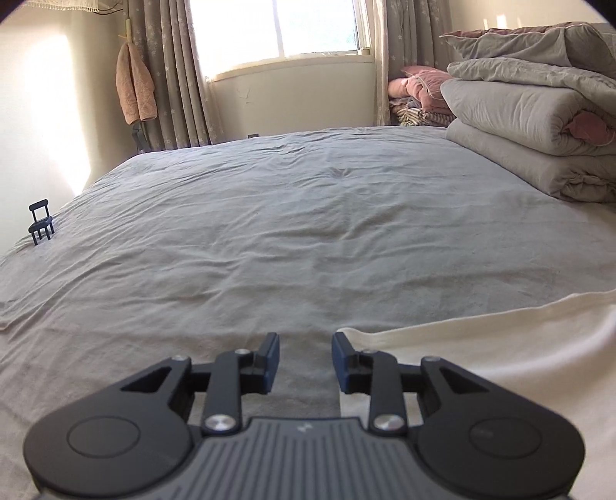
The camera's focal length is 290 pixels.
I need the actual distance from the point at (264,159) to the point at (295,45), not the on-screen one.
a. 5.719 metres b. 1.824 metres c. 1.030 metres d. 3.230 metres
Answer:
b
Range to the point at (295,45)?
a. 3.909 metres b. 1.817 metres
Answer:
b
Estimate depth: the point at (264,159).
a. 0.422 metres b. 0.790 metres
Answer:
b
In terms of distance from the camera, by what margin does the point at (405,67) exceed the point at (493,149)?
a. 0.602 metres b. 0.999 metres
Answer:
b
